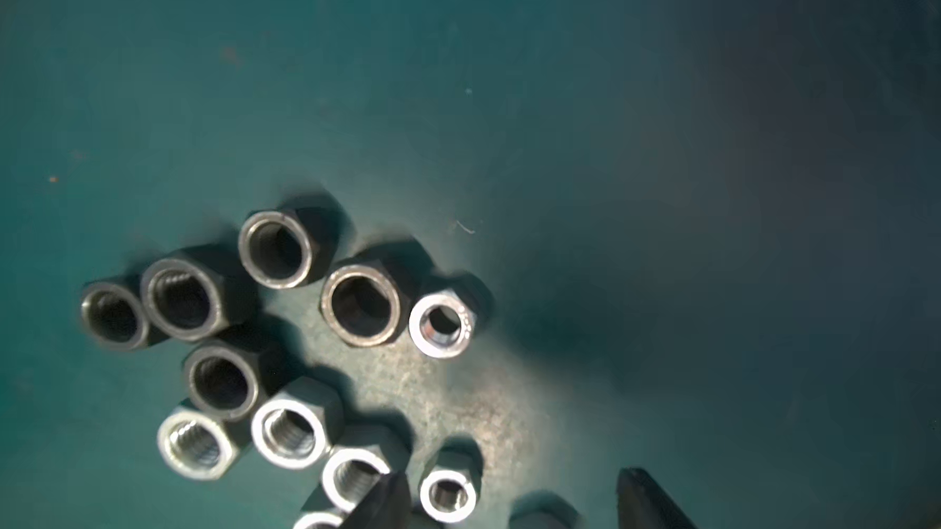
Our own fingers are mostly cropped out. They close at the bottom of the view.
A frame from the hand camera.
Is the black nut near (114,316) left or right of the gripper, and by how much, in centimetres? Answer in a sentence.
To line the gripper up with the black nut near (114,316), it needs to move 12.4 centimetres to the left.

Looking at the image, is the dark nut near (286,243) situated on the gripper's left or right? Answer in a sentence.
Measured against the claw, the dark nut near (286,243) lies left.

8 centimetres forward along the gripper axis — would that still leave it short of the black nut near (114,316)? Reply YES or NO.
NO

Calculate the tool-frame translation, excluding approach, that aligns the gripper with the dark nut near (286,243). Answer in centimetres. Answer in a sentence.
The in-plane displacement from the gripper axis to the dark nut near (286,243) amounts to 7.0 centimetres to the left and 5.6 centimetres up.

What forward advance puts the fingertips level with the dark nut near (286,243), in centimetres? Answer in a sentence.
The forward distance from the fingertips along the gripper's pointing direction to the dark nut near (286,243) is 4.0 centimetres.

